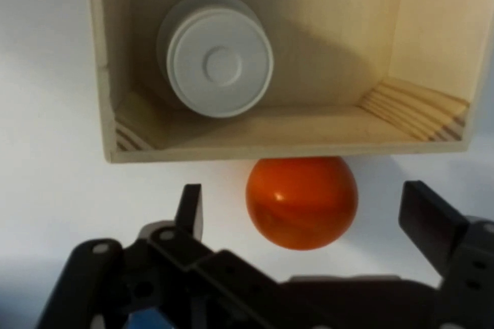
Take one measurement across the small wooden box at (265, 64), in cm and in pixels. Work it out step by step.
Physical size ≈ 13.1 cm
Edge pixels: (95, 64), (487, 64)
Apparent size = 487 - 95 = 392 px
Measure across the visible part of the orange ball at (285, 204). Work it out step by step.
Physical size ≈ 4.9 cm
Edge pixels: (246, 206), (357, 202)
Apparent size = √((357 - 246)² + (206 - 202)²) = 111 px
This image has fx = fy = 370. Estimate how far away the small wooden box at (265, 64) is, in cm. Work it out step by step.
Distance from the camera = focal length · physical size / apparent size = 370 · 13.1 / 392 = 12.4 cm
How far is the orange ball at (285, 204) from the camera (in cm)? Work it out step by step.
Distance from the camera = focal length · physical size / apparent size = 370 · 4.9 / 111 = 16.3 cm
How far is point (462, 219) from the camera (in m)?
0.125
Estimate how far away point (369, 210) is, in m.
0.215
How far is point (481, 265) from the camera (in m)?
0.091
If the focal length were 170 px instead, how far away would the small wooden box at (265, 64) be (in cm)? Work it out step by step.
Distance from the camera = focal length · physical size / apparent size = 170 · 13.1 / 392 = 5.7 cm
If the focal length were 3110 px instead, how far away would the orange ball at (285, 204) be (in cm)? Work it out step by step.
Distance from the camera = focal length · physical size / apparent size = 3110 · 4.9 / 111 = 137.3 cm
